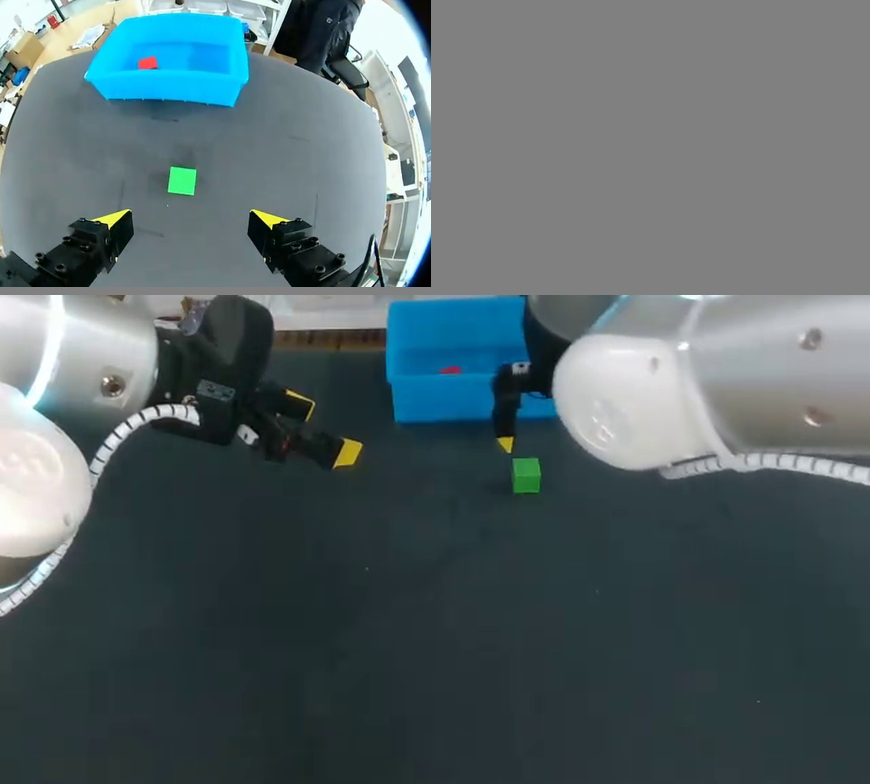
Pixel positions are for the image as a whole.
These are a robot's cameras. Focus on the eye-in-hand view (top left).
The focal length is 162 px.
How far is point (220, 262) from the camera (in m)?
0.18
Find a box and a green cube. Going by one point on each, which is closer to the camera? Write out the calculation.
Box: pixel (169, 89), depth ≈ 20.4 cm
Green cube: pixel (182, 180), depth ≈ 17.7 cm
Depths: 17.7 < 20.4
Answer: green cube
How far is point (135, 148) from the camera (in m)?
0.21
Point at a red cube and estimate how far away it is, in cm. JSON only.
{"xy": [147, 63], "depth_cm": 21.7}
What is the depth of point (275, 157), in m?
0.21
